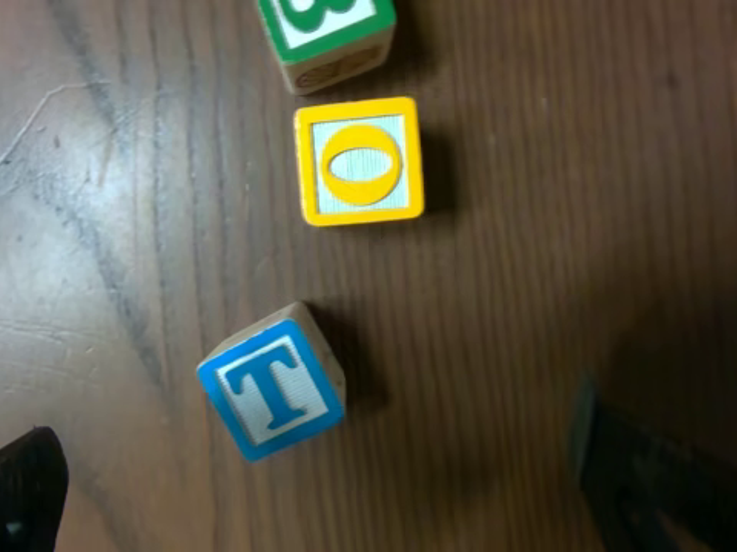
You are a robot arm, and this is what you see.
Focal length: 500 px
TCP correction for the yellow cube: 1 cm right / 5 cm up.
jaw tips to the yellow cube forward along the approach axis: 5 cm.
